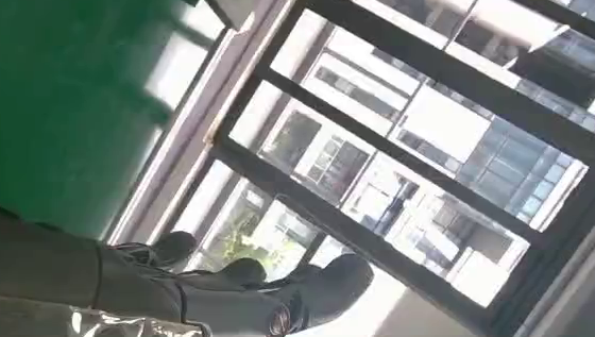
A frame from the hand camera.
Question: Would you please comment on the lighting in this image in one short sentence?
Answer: Bright daylight makes parts of the scene look washed out, while the foreground is dark.

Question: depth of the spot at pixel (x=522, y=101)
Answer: Looks like 282cm.

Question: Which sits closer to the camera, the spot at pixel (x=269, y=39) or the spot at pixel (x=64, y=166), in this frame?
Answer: Going with the spot at pixel (x=64, y=166).

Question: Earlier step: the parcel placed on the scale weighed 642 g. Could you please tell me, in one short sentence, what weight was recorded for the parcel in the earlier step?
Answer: The recorded weight was 642 g.

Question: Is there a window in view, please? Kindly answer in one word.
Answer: Yes

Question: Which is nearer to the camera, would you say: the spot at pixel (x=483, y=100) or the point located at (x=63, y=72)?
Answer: The point located at (x=63, y=72).

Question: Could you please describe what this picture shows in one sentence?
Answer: A tilted view shows dark gripper fingers at the lower left, a plain green surface at the upper left, and a large dark-framed window with buildings visible outside.

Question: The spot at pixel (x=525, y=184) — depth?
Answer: 279cm or so.

